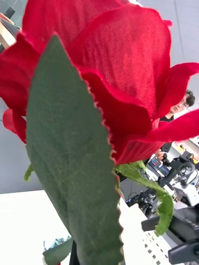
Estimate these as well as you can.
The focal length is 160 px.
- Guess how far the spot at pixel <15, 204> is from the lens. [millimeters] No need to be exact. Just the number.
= 472
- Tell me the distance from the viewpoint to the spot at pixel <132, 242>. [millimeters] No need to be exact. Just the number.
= 724
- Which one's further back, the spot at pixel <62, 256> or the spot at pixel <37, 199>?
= spot at pixel <37, 199>
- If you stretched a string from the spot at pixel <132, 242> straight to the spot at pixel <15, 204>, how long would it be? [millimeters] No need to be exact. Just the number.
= 552
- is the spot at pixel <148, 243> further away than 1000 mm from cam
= no
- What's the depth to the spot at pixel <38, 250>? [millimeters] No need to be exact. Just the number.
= 414
